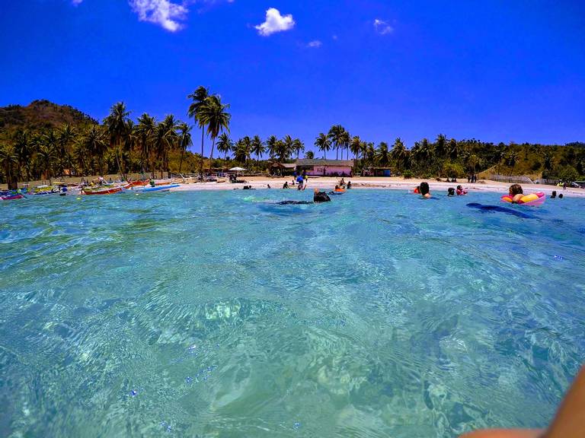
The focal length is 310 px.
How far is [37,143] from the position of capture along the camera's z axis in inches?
2141

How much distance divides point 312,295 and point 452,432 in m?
3.13

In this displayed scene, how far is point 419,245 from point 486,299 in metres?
4.13

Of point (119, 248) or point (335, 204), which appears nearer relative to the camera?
point (119, 248)

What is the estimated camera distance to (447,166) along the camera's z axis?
64.0 metres

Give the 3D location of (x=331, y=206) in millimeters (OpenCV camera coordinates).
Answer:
(2496, -800, 19578)

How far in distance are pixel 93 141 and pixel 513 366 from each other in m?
64.6

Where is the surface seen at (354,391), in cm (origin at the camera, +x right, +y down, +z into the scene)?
(67, 186, 330)

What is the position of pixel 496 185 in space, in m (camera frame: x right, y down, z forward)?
(30.21, -5.03, 45.62)

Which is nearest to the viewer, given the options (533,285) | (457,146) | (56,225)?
(533,285)

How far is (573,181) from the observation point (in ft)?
143

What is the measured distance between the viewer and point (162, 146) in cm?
5556

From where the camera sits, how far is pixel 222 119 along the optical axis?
49969 millimetres

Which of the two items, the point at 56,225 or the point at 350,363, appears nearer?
the point at 350,363

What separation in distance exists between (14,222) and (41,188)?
24932 mm

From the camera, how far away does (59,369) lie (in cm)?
372

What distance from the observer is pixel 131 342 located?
419 centimetres

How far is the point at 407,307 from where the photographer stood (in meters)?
5.19

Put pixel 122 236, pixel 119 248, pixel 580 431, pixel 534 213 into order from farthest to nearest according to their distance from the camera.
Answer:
pixel 534 213
pixel 122 236
pixel 119 248
pixel 580 431

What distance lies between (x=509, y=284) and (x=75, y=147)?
2949 inches

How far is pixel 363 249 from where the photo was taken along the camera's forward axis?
922 cm

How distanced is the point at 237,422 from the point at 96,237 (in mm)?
10426

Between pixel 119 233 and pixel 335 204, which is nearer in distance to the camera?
pixel 119 233
